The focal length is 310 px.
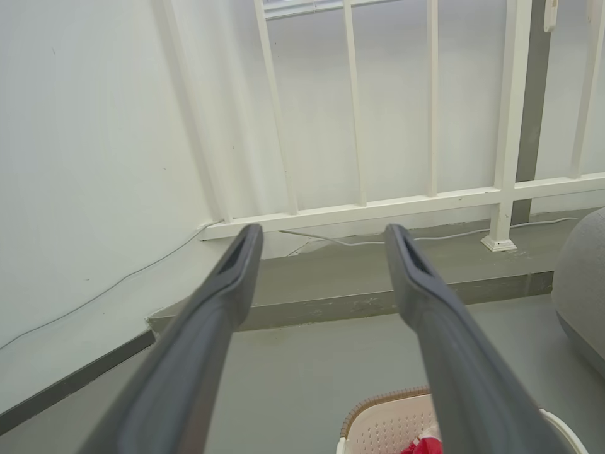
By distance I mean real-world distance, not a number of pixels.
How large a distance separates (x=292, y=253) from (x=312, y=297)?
0.899ft

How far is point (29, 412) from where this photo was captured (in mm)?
683

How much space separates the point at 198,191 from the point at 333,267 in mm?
445

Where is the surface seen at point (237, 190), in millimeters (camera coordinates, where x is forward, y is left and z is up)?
(921, 194, 110)

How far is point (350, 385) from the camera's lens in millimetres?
645

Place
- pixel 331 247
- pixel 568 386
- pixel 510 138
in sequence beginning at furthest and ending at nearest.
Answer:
pixel 331 247 → pixel 510 138 → pixel 568 386

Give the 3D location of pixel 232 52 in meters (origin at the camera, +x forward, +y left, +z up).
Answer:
(0.802, 0.187, 0.467)

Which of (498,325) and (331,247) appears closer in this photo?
(498,325)

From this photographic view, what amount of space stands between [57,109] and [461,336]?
78.7 centimetres

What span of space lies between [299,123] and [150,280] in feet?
2.070

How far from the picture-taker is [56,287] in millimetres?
673

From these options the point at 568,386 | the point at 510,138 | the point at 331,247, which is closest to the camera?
the point at 568,386

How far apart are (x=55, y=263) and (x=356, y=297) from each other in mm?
690

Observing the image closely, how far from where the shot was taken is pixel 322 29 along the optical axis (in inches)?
33.71

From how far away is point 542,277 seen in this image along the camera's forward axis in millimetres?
759

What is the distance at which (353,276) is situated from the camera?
0.873m

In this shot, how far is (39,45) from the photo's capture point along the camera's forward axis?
54.9 centimetres

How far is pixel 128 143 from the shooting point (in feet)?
2.288

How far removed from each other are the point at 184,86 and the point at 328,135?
0.450m

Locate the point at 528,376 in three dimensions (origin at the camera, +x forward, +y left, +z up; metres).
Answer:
(0.579, -0.441, -0.294)

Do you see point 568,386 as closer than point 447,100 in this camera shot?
Yes

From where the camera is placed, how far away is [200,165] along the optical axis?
823mm

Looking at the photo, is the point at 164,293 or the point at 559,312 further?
the point at 164,293
